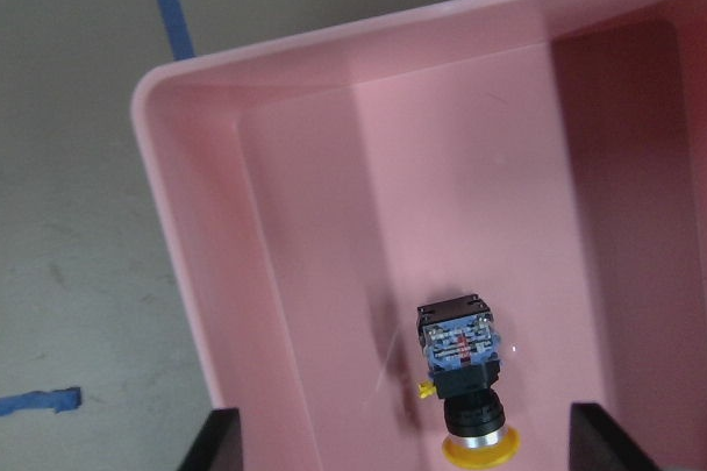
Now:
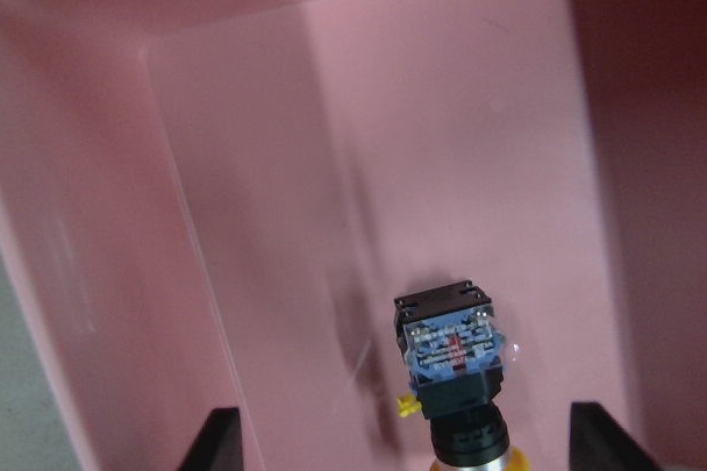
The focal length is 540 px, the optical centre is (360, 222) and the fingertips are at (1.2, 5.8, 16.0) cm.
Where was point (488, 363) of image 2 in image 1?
[487, 357]
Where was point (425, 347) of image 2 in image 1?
[439, 343]
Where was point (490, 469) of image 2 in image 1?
[488, 439]
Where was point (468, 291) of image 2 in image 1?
[474, 302]
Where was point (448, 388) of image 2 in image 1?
[456, 375]
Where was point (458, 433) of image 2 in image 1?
[464, 411]
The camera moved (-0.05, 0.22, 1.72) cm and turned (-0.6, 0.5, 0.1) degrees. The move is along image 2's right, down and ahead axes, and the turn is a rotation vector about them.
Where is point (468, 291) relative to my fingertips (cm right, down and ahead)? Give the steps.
In image 1: (474, 302)
Lens distortion: small, but the parallax is too slight for a reliable depth
Depth ~ 19.9 cm
Right of the camera = (x - centre x) * depth / focal length = (468 - 360) * 19.9 / 540 = 4.0 cm
Down from the camera = (y - centre y) * depth / focal length = (291 - 222) * 19.9 / 540 = 2.5 cm
From the fingertips = (right, down, depth) - fingertips = (4.0, 2.5, 19.9) - (1.2, 5.8, 16.0) = (2.8, -3.3, 3.9) cm
Between the fingers? no
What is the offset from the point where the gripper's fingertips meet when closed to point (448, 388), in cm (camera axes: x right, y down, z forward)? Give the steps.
In image 1: (456, 375)
Lens distortion: too large to triangulate
Depth ~ 17.6 cm
Right of the camera = (x - centre x) * depth / focal length = (448 - 360) * 17.6 / 540 = 2.9 cm
Down from the camera = (y - centre y) * depth / focal length = (388 - 222) * 17.6 / 540 = 5.4 cm
From the fingertips = (right, down, depth) - fingertips = (2.9, 5.4, 17.6) - (1.2, 5.8, 16.0) = (1.7, -0.4, 1.6) cm
Between the fingers? no
